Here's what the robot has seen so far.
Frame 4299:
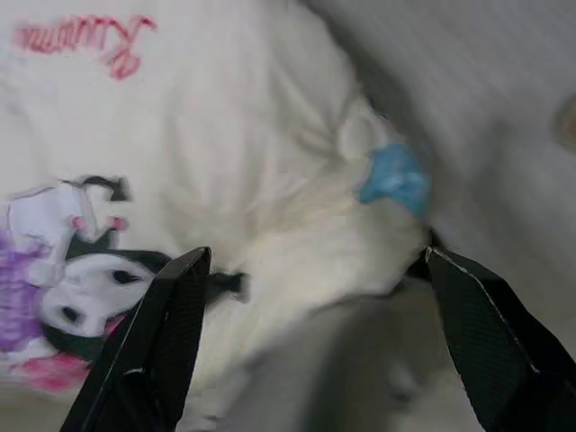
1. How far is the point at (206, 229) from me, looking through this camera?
Around 26.5 cm.
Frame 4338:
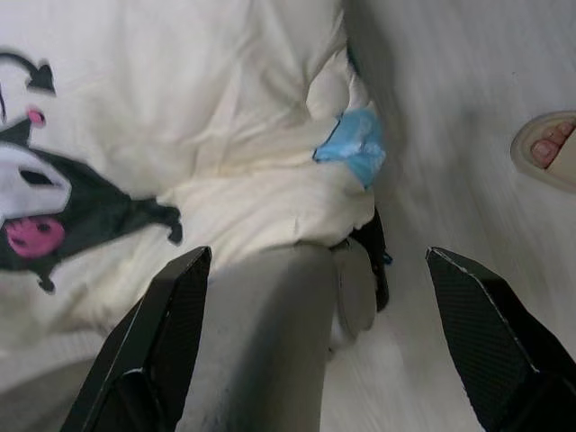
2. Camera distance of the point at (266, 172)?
Around 25.5 cm.
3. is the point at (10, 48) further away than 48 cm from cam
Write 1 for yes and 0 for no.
0
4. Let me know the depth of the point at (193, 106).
Around 22.1 cm.
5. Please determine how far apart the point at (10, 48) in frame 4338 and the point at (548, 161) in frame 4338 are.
Around 59.6 cm.
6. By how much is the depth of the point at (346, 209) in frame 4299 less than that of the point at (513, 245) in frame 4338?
26.6 cm.
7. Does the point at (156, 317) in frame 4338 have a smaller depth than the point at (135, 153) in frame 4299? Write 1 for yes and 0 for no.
1
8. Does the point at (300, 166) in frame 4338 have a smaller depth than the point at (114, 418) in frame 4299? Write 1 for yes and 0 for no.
0
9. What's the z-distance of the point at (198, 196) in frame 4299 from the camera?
Around 25.1 cm.
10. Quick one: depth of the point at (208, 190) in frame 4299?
Around 24.9 cm.
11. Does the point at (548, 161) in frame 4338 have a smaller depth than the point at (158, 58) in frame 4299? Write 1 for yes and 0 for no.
0
